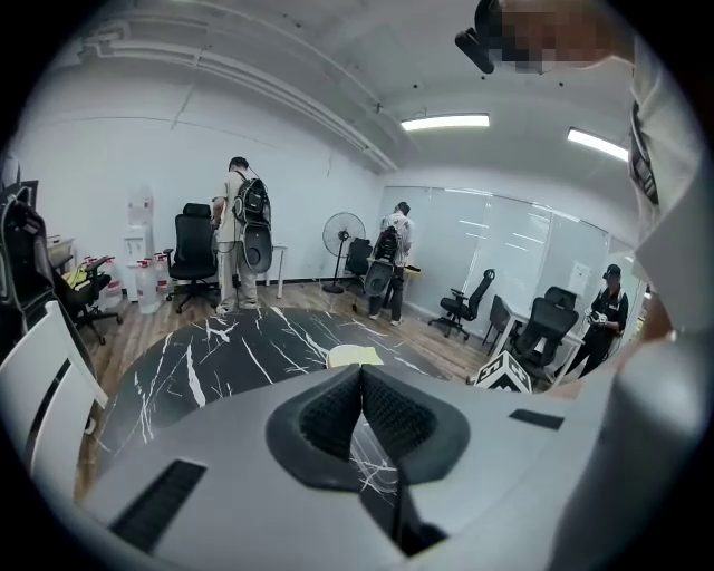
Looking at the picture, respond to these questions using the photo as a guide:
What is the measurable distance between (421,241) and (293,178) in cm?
244.6

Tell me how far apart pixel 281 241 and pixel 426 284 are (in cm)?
264.0

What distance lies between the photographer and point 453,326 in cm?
242.2

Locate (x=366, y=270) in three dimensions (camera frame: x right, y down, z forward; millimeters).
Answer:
(170, -303, 3354)

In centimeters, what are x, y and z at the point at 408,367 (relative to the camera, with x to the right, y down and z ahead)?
(15.0, 24.3, 45.8)

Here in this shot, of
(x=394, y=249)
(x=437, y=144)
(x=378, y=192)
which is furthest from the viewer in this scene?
(x=378, y=192)

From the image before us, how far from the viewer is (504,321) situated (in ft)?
5.534

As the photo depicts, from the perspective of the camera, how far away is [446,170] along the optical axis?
99.44 inches

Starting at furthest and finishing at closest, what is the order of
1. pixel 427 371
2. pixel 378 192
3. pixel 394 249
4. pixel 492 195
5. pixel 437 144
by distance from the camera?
pixel 378 192 → pixel 437 144 → pixel 492 195 → pixel 394 249 → pixel 427 371

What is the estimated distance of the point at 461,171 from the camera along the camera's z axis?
2376mm

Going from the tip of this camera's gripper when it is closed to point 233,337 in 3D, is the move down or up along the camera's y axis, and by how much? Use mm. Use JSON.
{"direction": "down", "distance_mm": 89}

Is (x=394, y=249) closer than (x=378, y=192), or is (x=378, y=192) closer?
(x=394, y=249)

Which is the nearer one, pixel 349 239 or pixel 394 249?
pixel 394 249

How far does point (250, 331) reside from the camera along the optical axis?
43.2 centimetres

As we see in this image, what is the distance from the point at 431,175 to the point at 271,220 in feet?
9.634

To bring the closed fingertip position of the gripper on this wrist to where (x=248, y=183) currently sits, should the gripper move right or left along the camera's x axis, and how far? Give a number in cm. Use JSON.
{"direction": "left", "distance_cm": 96.9}

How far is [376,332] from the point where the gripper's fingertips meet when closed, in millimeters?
514

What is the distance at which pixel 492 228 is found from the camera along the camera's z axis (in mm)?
2223

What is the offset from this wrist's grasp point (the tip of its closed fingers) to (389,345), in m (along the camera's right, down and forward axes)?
(0.100, 0.150, 0.438)

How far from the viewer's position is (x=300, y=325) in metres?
0.539

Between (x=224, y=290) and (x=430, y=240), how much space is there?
10.327 feet

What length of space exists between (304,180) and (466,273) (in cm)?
310.5

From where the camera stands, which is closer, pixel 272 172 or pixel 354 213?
pixel 272 172

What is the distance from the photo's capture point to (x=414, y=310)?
3018mm

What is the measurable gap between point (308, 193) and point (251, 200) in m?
1.514

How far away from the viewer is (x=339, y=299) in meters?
2.722

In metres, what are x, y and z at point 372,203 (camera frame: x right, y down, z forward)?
(0.315, -1.840, 3.542)
